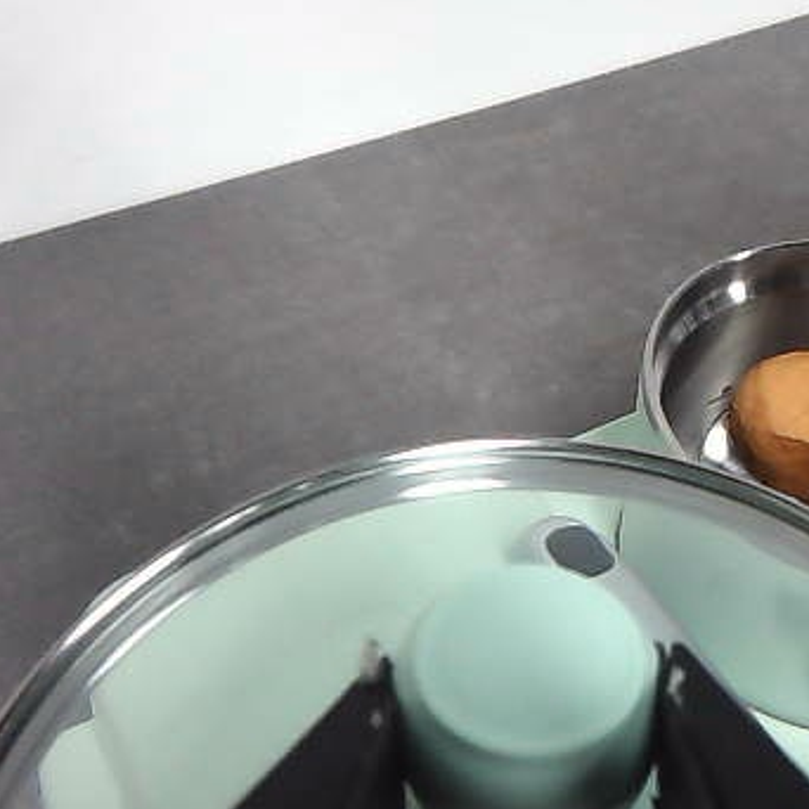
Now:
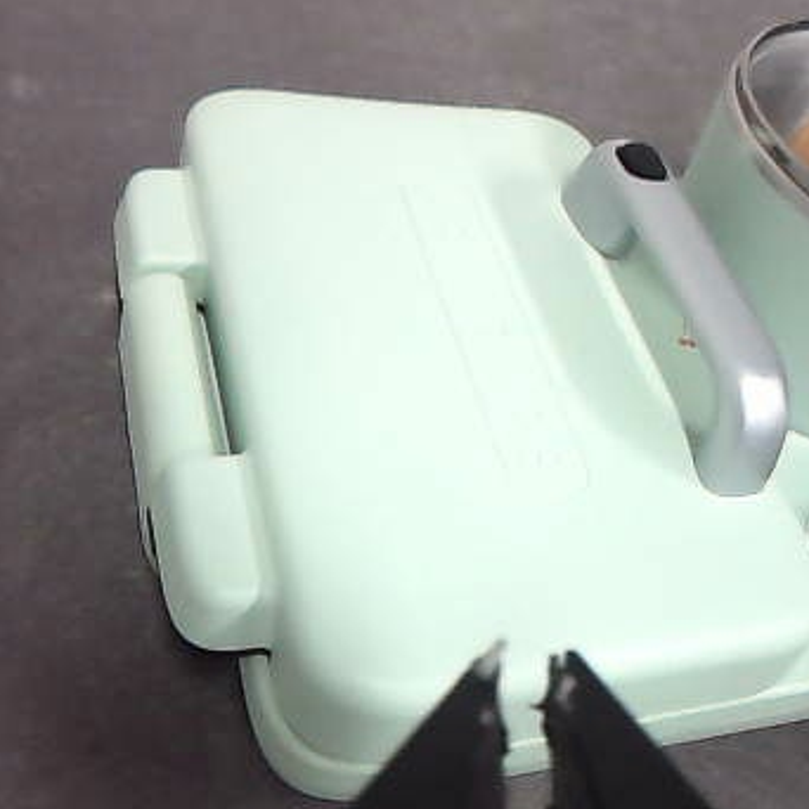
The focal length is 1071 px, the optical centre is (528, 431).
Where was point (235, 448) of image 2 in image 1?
out of view
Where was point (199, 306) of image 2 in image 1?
out of view
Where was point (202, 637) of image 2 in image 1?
out of view
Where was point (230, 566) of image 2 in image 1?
out of view
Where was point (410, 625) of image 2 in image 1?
out of view
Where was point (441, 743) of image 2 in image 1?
on the gripper
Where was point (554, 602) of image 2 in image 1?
out of view
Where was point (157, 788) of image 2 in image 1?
out of view
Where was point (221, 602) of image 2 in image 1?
out of view
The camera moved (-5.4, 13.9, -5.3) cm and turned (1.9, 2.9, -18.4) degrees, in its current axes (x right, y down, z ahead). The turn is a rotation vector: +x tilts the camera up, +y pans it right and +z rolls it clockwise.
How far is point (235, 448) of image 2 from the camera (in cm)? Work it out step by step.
Match in image 1: out of view, so can't triangulate
Depth ~ 31.1 cm
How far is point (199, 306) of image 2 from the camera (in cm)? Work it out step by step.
Match in image 1: out of view, so can't triangulate
Depth ~ 35.1 cm
